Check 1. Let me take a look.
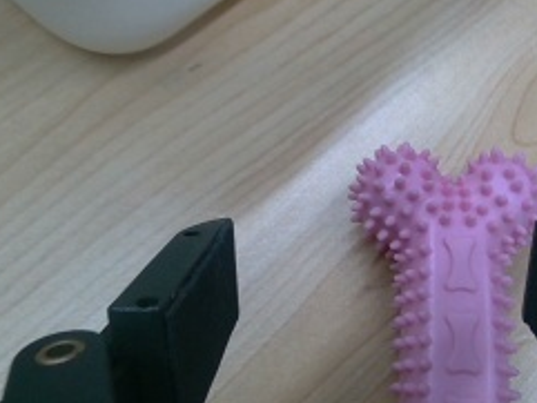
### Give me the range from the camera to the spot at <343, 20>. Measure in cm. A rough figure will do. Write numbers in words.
Twenty centimetres

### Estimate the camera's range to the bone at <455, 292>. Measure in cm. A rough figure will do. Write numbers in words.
Twelve centimetres

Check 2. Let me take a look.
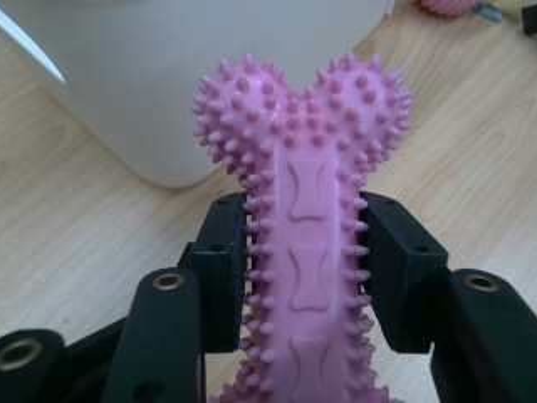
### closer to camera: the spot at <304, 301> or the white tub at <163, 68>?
The spot at <304, 301>

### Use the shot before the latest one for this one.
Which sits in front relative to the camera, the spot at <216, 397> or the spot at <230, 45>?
The spot at <216, 397>

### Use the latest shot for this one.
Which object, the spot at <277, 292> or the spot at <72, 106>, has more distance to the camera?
The spot at <72, 106>

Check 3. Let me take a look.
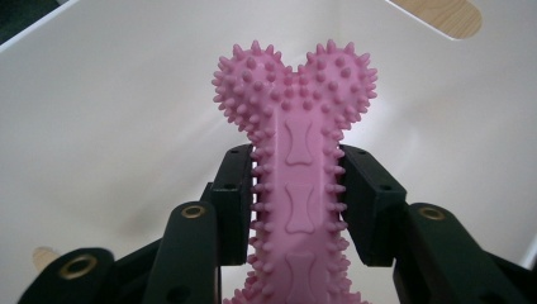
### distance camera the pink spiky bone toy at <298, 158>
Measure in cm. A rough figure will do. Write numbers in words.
Eight centimetres

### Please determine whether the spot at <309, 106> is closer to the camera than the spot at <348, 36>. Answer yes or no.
Yes

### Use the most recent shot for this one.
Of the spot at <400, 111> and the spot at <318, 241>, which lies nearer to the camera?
The spot at <318, 241>

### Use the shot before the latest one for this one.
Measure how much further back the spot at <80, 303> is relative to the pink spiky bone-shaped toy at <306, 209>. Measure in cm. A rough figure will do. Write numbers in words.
Thirteen centimetres

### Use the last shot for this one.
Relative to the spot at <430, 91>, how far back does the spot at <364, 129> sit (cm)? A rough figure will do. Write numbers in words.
Four centimetres

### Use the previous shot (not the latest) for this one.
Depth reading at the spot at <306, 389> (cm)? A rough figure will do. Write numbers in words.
Seven centimetres

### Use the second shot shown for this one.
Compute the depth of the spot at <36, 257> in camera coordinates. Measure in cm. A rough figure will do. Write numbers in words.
Twenty-two centimetres

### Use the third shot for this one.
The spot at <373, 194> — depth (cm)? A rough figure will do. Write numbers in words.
Seven centimetres

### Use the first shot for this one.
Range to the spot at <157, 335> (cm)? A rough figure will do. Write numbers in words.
Seven centimetres

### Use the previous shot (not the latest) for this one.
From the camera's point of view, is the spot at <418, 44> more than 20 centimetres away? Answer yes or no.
Yes

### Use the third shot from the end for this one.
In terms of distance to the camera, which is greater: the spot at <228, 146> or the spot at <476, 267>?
The spot at <228, 146>

